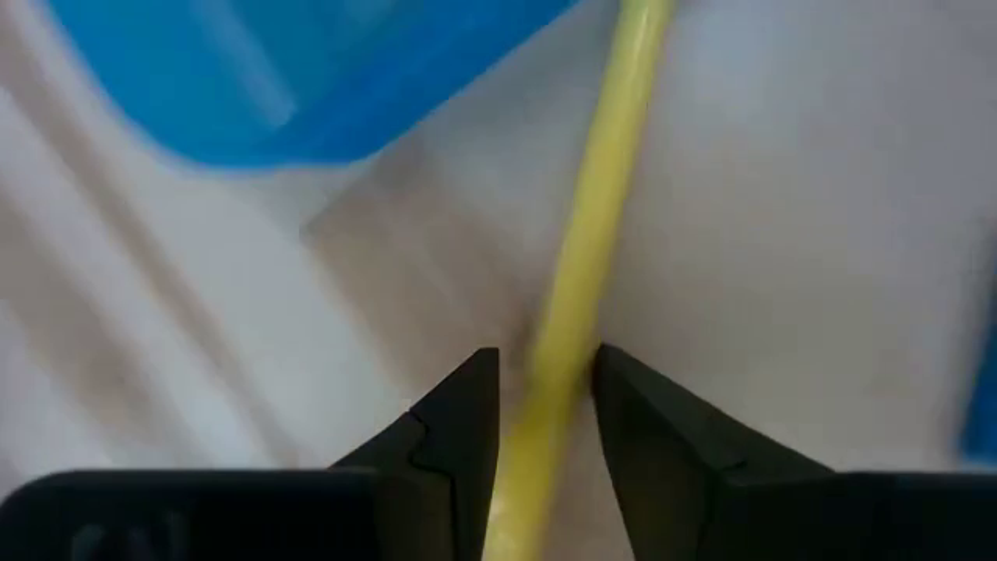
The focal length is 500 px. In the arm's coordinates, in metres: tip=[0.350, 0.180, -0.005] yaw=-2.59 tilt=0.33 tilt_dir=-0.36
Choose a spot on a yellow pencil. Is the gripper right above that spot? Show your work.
Yellow pencil: at (592, 218)
Going straight down, the gripper lands at: (554, 370)
Error right in the picture ≈ 0.008 m
Error up in the picture ≈ 0.032 m
Picture right, in the arm's axes = (cos(yaw), sin(yaw)) = (cos(-2.59), sin(-2.59)) = (-0.852, -0.524)
Picture up, in the arm's axes = (-sin(yaw), cos(yaw)) = (0.524, -0.852)
Move = error right · picture right + error up · picture up = 0.008 · (-0.852, -0.524) + 0.032 · (0.524, -0.852) = (0.010, -0.031) m
Goal = tip + move = (0.350, 0.180) + (0.010, -0.031) = (0.360, 0.149) m
Distance to move = √(0.010² + (-0.031)²) = 0.033 m
Lined up (within 0.02 m)? 0.033 ≥ 0.02, so no
